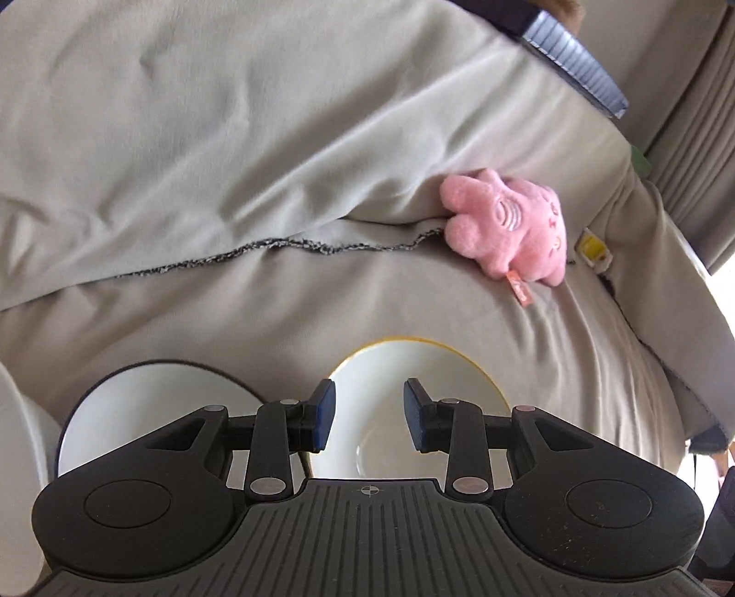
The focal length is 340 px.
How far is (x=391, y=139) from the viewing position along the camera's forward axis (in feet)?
1.022

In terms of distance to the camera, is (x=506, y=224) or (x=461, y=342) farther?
(x=506, y=224)

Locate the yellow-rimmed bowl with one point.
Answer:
(415, 368)

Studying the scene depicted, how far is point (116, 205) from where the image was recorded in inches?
9.34

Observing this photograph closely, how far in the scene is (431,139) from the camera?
0.336 meters

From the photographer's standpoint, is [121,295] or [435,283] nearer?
[121,295]

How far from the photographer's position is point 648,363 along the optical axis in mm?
513

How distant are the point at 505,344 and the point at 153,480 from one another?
1.216 ft

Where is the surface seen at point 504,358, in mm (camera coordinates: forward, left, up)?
(353, -148, -62)

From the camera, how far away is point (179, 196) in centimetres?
26.5

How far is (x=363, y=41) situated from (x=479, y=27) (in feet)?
0.444

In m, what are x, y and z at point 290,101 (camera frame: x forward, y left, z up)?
(0.246, 0.066, 0.167)

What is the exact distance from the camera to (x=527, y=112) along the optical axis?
14.49 inches

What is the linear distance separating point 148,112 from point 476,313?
379 mm

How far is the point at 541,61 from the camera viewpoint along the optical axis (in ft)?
1.018

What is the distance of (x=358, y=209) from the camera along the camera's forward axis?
0.375 metres

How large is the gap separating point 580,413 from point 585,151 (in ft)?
1.473
